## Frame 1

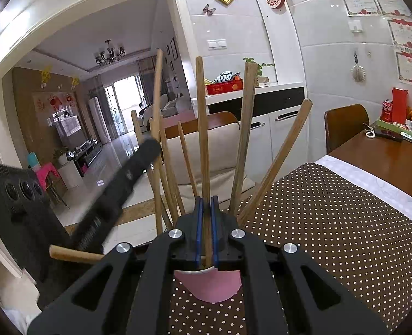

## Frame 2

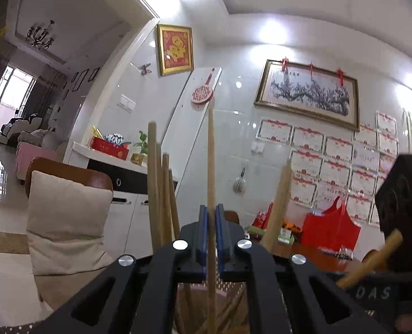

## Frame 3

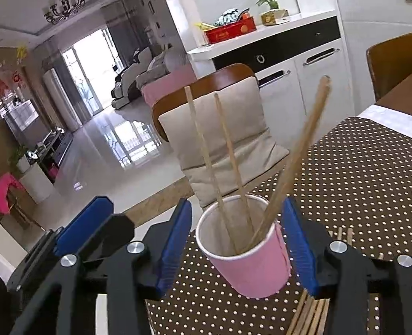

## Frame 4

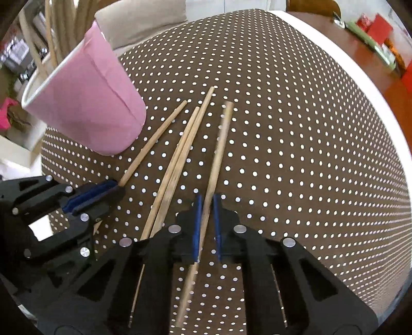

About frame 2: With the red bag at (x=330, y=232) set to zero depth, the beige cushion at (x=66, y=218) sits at -36.8 cm.
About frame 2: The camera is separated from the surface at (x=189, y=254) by 7.8 cm.
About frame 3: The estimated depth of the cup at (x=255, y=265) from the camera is 20.4 cm.
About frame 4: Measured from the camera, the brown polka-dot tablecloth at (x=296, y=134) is 14.1 cm away.
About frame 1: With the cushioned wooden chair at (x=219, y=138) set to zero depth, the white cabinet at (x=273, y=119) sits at 30.1 cm.
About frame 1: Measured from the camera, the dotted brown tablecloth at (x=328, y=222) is 23.0 cm away.
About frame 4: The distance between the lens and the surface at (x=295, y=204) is 12.3 cm.
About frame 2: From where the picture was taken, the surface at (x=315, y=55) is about 131.7 cm away.
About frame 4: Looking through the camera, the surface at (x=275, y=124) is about 14.4 cm away.
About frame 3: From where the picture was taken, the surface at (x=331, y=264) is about 7.2 cm away.
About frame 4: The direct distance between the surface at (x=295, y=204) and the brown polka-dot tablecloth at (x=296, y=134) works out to 6.9 cm.
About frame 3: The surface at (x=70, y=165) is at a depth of 335.0 cm.
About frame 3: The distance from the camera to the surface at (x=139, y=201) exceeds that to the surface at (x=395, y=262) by 188.6 cm.
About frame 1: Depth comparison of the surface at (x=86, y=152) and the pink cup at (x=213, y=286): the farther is the surface at (x=86, y=152).
